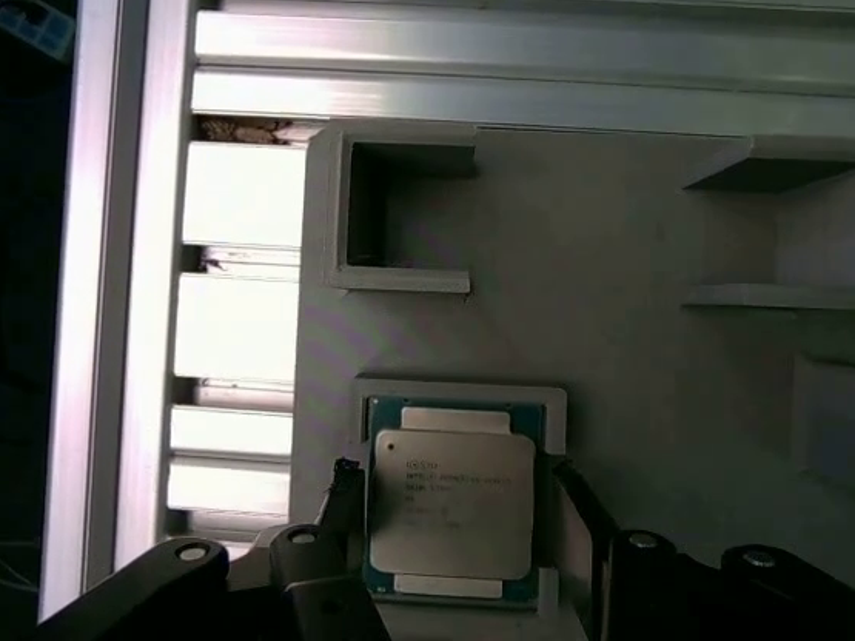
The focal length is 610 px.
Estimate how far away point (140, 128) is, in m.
0.18
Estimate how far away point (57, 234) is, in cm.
102.6
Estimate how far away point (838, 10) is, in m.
0.18
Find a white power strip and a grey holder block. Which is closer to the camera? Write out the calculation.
White power strip: at (53, 36), depth ≈ 103.5 cm
Grey holder block: at (826, 193), depth ≈ 14.9 cm
Compare the depths: 14.9 < 103.5
Closer: grey holder block
